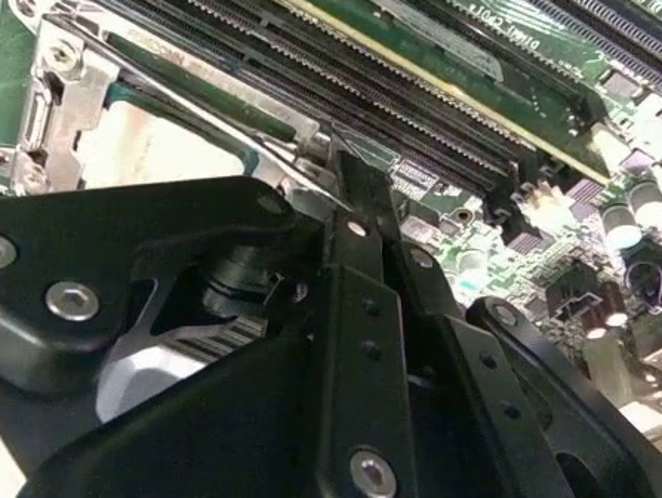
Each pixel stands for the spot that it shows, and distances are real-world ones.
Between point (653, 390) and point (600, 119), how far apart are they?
0.092 meters

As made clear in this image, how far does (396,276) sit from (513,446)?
4.8 cm

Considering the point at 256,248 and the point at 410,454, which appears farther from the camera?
the point at 256,248

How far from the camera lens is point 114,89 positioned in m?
0.146

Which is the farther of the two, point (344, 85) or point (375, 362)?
point (344, 85)

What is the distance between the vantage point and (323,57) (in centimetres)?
13.6

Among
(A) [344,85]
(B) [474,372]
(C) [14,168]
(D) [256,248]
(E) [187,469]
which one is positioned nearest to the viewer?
(E) [187,469]

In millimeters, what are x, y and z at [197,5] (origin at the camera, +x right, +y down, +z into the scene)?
(-31, -56, 131)

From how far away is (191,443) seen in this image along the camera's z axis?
67 mm

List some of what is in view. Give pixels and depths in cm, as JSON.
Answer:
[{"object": "cpu", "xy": [144, 147], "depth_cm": 15.6}]

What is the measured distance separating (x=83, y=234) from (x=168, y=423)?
0.101ft

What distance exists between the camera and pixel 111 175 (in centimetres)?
16.6

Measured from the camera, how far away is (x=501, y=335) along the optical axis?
0.115m

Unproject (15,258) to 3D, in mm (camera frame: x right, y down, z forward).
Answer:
(-40, 1, 72)

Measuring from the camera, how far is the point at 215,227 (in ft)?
0.326

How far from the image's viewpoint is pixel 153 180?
0.163 meters

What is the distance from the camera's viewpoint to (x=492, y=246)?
0.575ft
